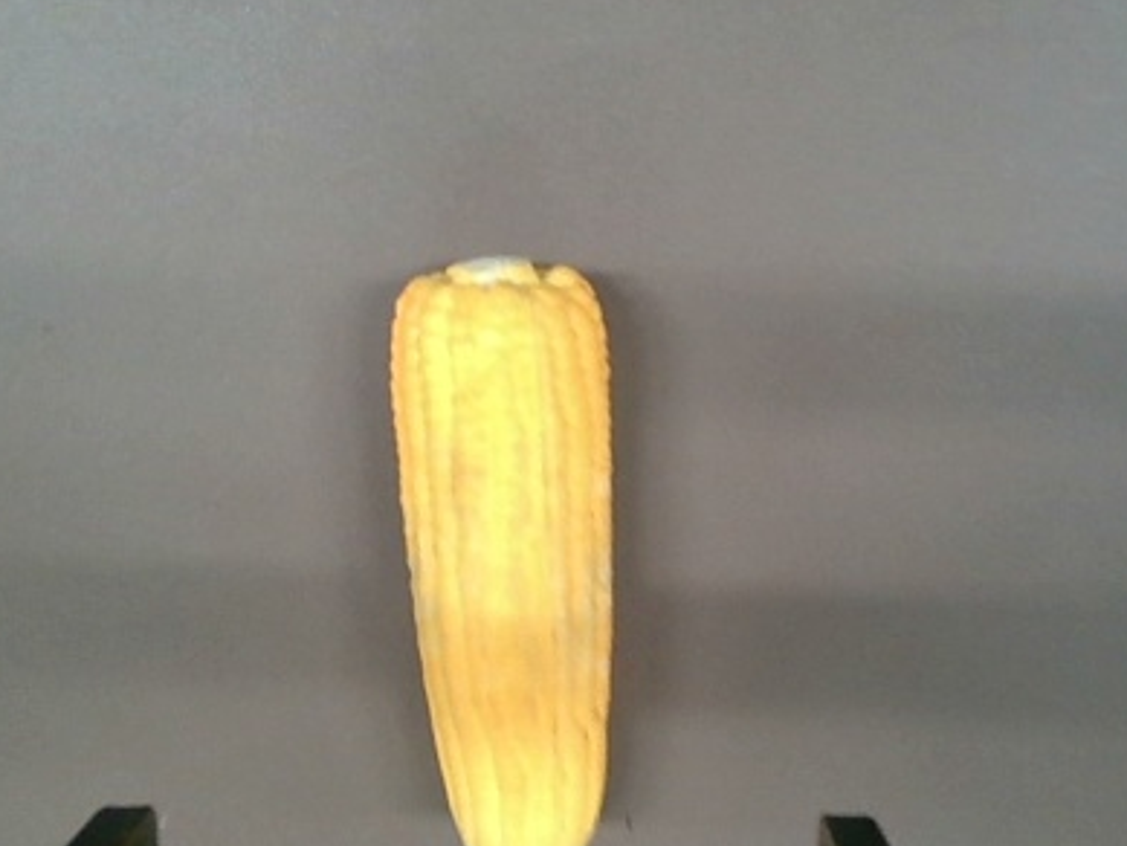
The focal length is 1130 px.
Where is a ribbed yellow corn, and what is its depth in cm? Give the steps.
Pixel: (496, 340)
Opposite edges: (411, 571), (608, 563)
Size in pixels = sqrt((608 - 411)**2 + (571 - 563)**2) = 197 px
Physical size ~ 4.7 cm
Depth = focal length * physical size / size in pixels = 1130 * 4.7 / 197 = 27.0 cm
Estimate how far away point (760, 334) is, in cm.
28.5
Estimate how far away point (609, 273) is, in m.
0.283
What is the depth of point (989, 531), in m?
0.295
